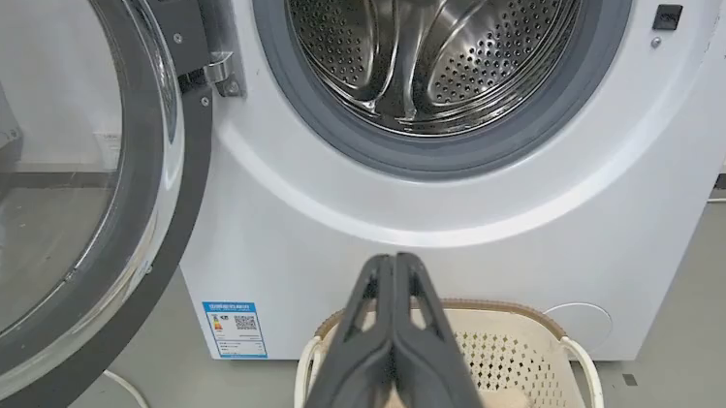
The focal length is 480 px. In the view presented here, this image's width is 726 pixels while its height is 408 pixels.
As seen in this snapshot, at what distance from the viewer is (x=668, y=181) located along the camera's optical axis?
474mm

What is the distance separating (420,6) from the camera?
0.775 m

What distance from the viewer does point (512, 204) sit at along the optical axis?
524 millimetres

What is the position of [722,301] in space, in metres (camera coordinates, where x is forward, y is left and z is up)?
(0.752, -0.623, -0.168)

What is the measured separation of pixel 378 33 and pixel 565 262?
1.589 feet

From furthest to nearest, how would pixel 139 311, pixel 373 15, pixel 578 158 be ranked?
pixel 373 15
pixel 578 158
pixel 139 311

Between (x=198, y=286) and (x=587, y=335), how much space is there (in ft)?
1.680

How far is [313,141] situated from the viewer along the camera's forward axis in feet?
1.671

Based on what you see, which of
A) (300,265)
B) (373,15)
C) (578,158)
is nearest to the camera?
(578,158)

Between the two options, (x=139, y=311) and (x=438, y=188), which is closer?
(x=139, y=311)

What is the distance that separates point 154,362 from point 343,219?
1.328ft

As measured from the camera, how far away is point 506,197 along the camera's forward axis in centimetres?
52.0

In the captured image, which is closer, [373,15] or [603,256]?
[603,256]

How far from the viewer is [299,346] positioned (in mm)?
648

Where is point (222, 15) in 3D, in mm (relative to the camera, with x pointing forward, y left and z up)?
(447, 125, 169)

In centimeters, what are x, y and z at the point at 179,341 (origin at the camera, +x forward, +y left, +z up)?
(75.5, 28.7, -21.7)

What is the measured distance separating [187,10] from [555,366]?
0.517m

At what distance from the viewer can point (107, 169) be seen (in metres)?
0.366

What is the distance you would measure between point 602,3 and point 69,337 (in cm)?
47.9

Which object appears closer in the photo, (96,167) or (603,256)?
(96,167)

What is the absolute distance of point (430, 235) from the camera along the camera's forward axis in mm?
549

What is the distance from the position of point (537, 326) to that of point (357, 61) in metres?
0.522

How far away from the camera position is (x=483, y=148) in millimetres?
502
